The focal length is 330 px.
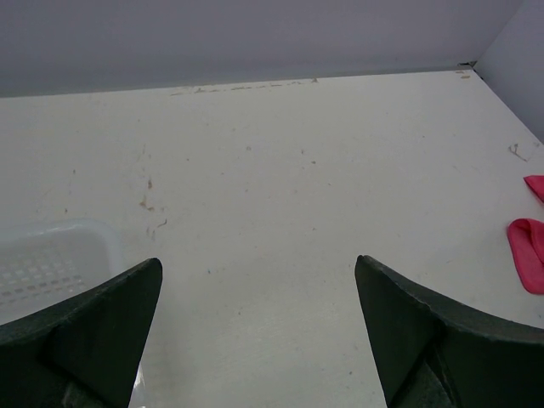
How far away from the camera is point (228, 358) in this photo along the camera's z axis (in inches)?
14.22

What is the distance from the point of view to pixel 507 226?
1.802 feet

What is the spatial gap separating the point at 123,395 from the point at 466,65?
1021 mm

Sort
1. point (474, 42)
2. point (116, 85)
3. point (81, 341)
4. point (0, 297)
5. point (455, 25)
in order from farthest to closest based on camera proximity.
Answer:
point (474, 42) > point (455, 25) > point (116, 85) > point (0, 297) > point (81, 341)

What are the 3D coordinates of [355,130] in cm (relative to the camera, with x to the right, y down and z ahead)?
(14.3, -14.0, 60.6)

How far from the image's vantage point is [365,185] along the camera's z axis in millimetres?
537

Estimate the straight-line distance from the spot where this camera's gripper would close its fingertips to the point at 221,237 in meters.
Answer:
0.30

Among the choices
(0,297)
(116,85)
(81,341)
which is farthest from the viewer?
(116,85)

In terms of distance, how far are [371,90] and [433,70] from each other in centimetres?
24.2

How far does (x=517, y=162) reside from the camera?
647mm

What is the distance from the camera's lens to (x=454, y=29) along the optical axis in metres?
0.74

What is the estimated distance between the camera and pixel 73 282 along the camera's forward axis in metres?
0.35

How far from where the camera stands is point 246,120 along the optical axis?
56.6 cm

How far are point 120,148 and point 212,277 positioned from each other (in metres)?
0.24

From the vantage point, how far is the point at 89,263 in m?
0.34

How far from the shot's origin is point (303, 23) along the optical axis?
602 millimetres

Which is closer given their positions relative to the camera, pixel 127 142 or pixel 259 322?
pixel 259 322

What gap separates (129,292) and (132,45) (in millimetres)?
542

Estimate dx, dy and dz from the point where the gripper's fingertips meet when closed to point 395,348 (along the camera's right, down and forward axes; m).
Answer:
(0.045, 0.020, -0.045)

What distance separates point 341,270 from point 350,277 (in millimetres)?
15

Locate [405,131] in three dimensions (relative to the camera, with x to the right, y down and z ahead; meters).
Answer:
(0.246, -0.144, 0.632)

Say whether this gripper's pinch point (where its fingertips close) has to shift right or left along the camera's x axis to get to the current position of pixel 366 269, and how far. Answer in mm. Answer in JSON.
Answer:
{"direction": "right", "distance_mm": 44}

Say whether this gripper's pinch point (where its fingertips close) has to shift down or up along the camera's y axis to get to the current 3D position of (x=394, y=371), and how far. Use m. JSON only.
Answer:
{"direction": "down", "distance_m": 0.028}

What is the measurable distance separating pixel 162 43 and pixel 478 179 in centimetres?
60.1

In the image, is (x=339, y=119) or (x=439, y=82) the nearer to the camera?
(x=339, y=119)

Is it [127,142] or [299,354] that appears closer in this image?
[299,354]

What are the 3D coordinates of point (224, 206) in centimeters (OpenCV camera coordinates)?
(-7.4, 0.0, 46.4)
